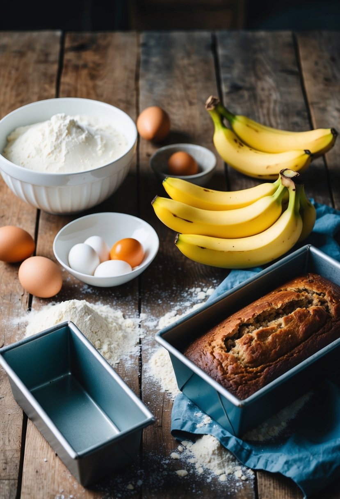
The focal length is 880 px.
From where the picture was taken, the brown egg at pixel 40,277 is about 105 centimeters away.
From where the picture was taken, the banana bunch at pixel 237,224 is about 109 centimeters away.
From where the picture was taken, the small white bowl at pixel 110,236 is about 114 centimeters away.
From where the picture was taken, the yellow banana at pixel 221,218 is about 110 centimeters away.
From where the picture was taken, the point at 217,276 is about 111 centimeters away.
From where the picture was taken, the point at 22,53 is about 151 centimeters away.
